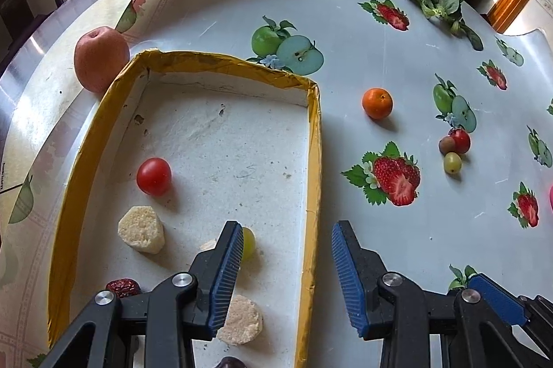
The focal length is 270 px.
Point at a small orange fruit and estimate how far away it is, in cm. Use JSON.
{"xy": [377, 103], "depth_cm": 28.1}
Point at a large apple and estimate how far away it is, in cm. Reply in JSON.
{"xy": [101, 57], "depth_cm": 21.8}
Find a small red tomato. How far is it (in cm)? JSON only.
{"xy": [154, 174], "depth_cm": 19.9}
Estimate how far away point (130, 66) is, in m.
0.21
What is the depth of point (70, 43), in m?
0.32
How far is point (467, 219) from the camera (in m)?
0.26
